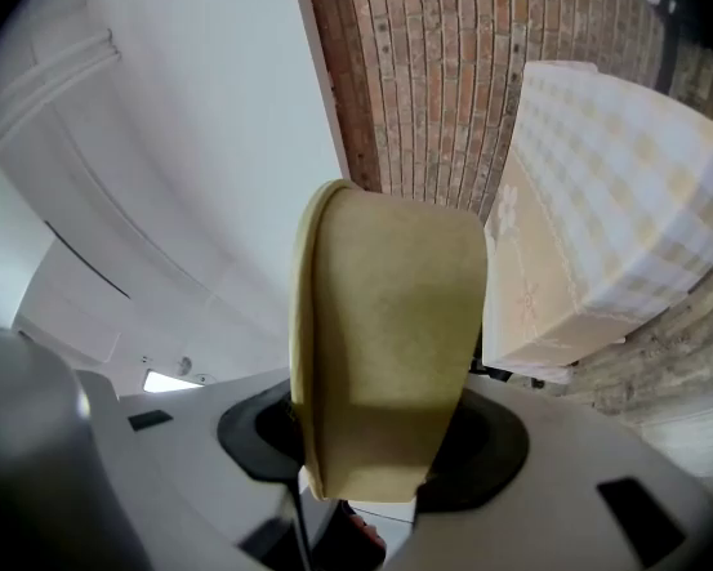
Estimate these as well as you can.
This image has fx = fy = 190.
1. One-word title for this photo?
Grasp
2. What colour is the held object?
The held object is a dull yellow.
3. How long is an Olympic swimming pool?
50 metres
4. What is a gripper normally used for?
It is used for grasping and holding objects.
5. quick check: the spot at pixel (453, 324) or the spot at pixel (259, 237) closer to cam?
spot at pixel (453, 324)
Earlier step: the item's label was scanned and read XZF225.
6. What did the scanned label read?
XZF225
